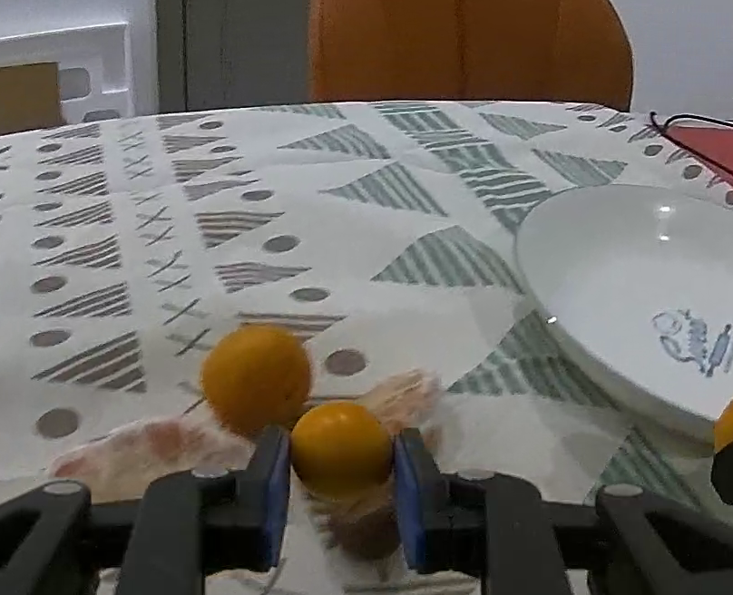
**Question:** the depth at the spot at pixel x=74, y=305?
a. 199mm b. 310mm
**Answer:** b

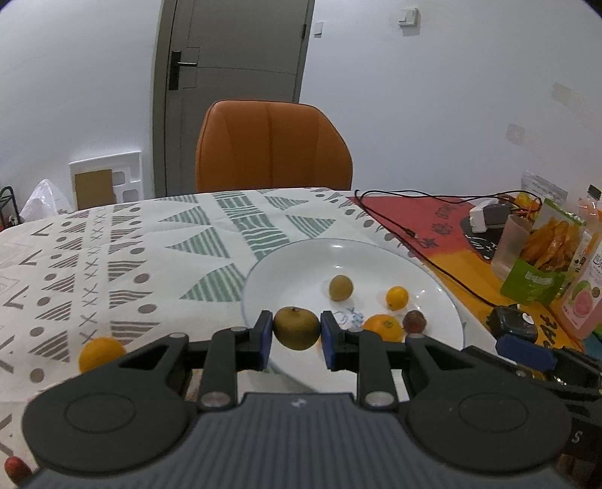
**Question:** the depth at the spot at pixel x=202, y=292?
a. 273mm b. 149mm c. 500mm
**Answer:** a

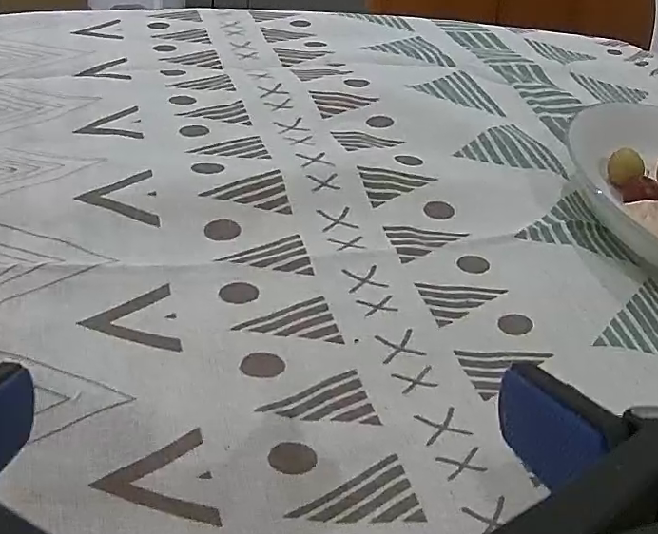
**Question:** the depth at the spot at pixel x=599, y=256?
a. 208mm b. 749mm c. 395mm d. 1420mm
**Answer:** c

